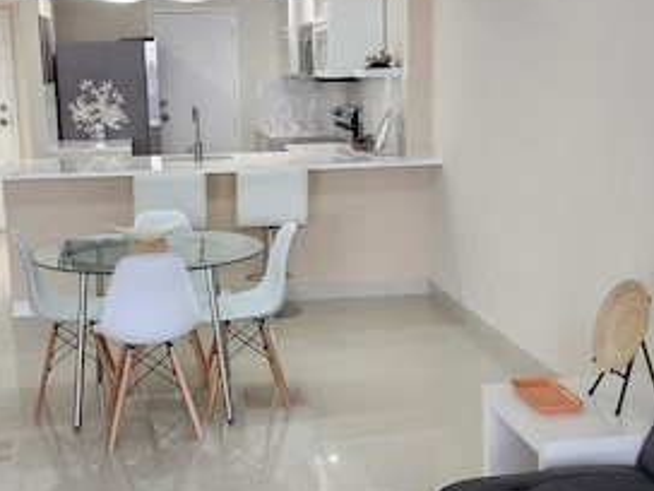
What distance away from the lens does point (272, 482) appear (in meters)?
3.42

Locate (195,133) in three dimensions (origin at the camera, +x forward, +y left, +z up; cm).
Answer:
(879, 121, 102)

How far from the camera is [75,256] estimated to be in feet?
13.5

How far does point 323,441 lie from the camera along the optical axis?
150 inches

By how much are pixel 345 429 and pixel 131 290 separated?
1047 mm

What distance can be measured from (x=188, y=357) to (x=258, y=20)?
181 inches

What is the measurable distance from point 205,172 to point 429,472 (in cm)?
273

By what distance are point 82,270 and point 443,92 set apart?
9.19ft

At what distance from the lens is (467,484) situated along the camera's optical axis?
2469 mm

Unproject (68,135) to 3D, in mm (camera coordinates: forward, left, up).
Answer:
(8118, 2200, 928)

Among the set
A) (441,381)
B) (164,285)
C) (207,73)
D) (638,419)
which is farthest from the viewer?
(207,73)

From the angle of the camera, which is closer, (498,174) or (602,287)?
(602,287)

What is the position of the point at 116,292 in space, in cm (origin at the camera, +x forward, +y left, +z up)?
(366, 81, -18)

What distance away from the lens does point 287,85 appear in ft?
28.9

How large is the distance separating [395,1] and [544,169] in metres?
2.21

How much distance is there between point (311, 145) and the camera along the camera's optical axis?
25.2 ft

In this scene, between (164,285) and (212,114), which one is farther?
(212,114)

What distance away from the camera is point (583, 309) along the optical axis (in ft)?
13.4

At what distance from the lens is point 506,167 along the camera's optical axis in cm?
489

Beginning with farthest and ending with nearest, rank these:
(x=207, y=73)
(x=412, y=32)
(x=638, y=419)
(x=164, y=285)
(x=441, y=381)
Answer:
(x=207, y=73)
(x=412, y=32)
(x=441, y=381)
(x=164, y=285)
(x=638, y=419)

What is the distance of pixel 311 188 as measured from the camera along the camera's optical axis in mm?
6095

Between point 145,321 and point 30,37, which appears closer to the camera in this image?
point 145,321

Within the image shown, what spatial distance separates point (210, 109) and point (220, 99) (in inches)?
4.9
